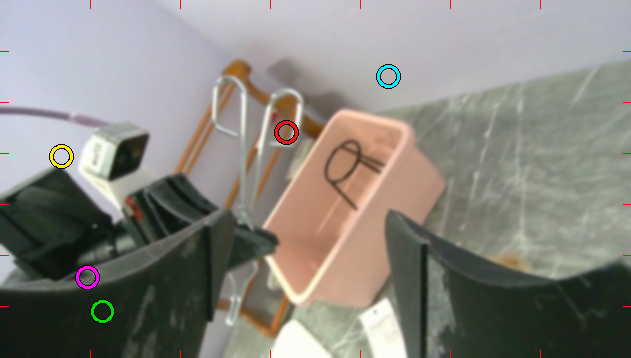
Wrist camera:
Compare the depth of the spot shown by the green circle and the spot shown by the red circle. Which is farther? The spot shown by the red circle.
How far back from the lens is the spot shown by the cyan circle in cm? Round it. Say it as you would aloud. Sixty-three centimetres.
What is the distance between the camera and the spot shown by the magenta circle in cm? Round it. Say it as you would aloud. Eight centimetres.
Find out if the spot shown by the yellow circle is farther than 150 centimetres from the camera No.
